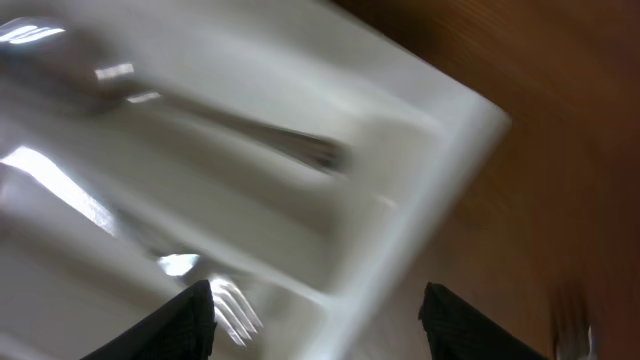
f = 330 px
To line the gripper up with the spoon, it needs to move 150mm left.
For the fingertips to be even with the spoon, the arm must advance 122mm.
